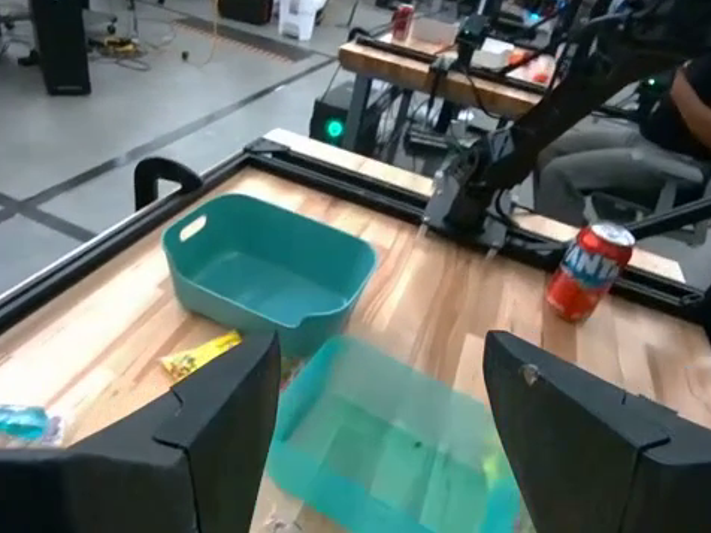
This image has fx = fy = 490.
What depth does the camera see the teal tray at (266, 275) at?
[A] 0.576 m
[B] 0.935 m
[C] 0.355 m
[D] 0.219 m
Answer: A
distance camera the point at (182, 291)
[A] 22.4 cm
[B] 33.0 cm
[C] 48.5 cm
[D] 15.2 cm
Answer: C
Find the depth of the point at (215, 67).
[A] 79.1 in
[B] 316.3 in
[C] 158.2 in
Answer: C
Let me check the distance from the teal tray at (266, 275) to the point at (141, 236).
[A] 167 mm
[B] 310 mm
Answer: A
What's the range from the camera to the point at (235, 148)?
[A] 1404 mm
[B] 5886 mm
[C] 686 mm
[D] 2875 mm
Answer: D
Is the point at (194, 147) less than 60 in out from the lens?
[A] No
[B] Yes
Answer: A
